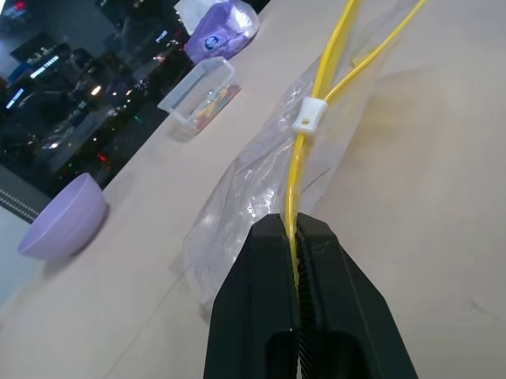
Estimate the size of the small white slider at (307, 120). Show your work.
Actual size ≈ 1.1 cm
Edges: (302, 133), (317, 98)
Apparent size = √((317 - 302)² + (133 - 98)²) = 38 px
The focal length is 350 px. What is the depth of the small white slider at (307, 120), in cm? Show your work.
Distance = focal length × actual size / apparent size = 350 × 1.1 / 38 = 10.1 cm
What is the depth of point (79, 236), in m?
0.428
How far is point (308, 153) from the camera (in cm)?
9.9
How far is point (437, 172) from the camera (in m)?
0.151
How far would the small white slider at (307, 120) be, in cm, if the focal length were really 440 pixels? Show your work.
Distance = focal length × actual size / apparent size = 440 × 1.1 / 38 = 12.7 cm
